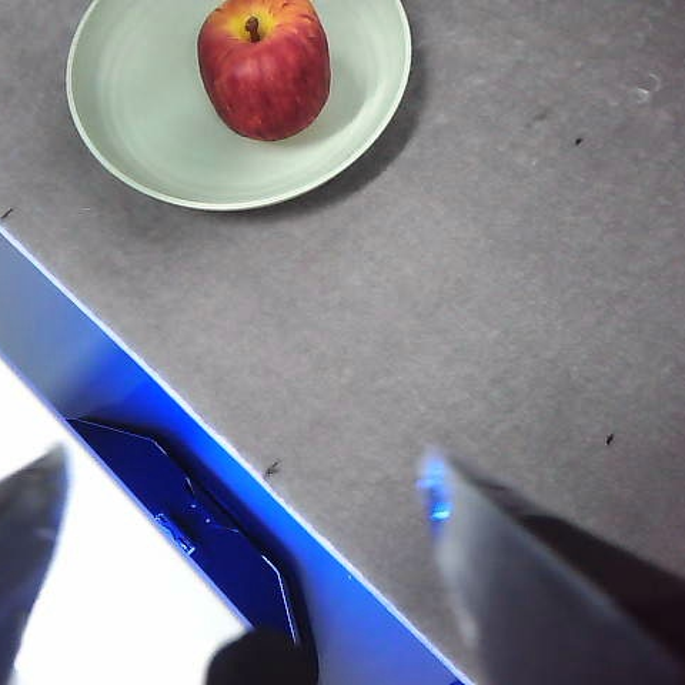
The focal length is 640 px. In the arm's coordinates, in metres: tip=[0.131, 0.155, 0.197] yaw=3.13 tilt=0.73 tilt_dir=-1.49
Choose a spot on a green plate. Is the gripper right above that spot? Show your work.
Green plate: at (144, 117)
Where the gripper would land: (276, 532)
Offset right in the picture ≈ -0.079 m
Offset up in the picture ≈ 0.243 m
Picture right, in the arm's axes = (cos(yaw), sin(yaw)) = (cos(3.13), sin(3.13)) = (-1.000, 0.012)
Picture up, in the arm's axes = (-sin(yaw), cos(yaw)) = (-0.012, -1.000)
Move = offset right × picture right + offset up × picture up = -0.079 × (-1.000, 0.012) + 0.243 × (-0.012, -1.000) = (0.076, -0.244) m
Target = tip + move = (0.131, 0.155) + (0.076, -0.244) = (0.207, -0.089) m
Length of the move = √(0.076² + (-0.244)²) = 0.256 m
Lined up (within 0.02 m)? 0.256 ≥ 0.02, so no
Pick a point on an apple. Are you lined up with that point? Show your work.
Apple: at (261, 49)
Where the gripper would land: (276, 532)
Offset right in the picture ≈ -0.004 m
Offset up in the picture ≈ 0.224 m
Picture right, in the arm's axes = (cos(yaw), sin(yaw)) = (cos(3.13), sin(3.13)) = (-1.000, 0.012)
Picture up, in the arm's axes = (-sin(yaw), cos(yaw)) = (-0.012, -1.000)
Move = offset right × picture right + offset up × picture up = -0.004 × (-1.000, 0.012) + 0.224 × (-0.012, -1.000) = (0.001, -0.224) m
Target = tip + move = (0.131, 0.155) + (0.001, -0.224) = (0.132, -0.069) m
Length of the move = √(0.001² + (-0.224)²) = 0.224 m
Lined up (within 0.02 m)? 0.224 ≥ 0.02, so no
